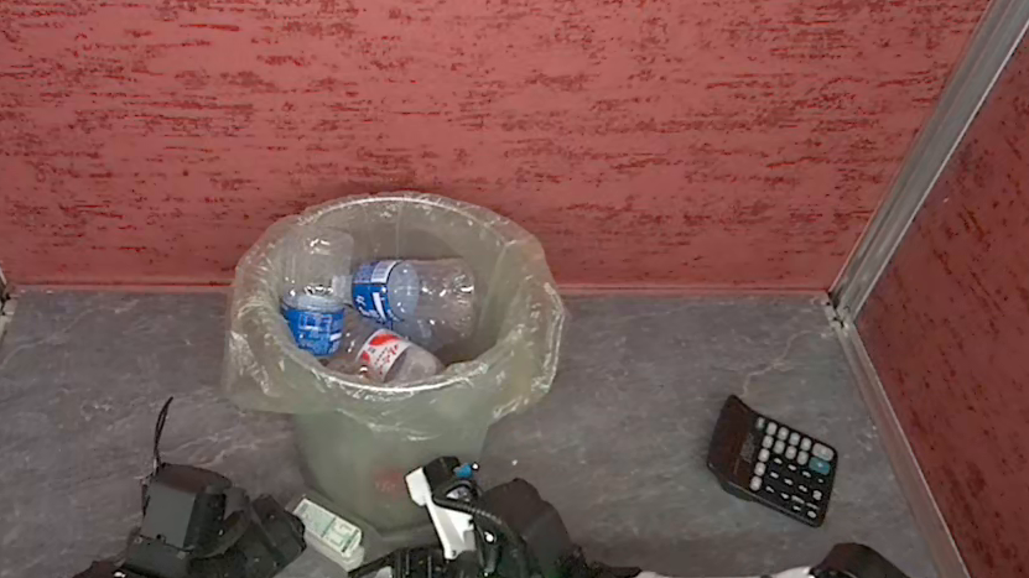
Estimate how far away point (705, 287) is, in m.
1.269
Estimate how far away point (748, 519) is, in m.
1.020
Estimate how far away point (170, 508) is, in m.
0.700
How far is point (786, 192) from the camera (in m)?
1.136
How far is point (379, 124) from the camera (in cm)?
105.6
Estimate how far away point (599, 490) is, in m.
1.052
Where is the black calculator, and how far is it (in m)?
(798, 470), 1.039 m
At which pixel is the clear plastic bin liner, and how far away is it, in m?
(507, 349), 0.801 m
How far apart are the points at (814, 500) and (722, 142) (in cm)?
43.3
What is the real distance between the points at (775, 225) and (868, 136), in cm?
15.1
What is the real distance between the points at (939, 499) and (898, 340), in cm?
21.4
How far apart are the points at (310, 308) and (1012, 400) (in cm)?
74.9
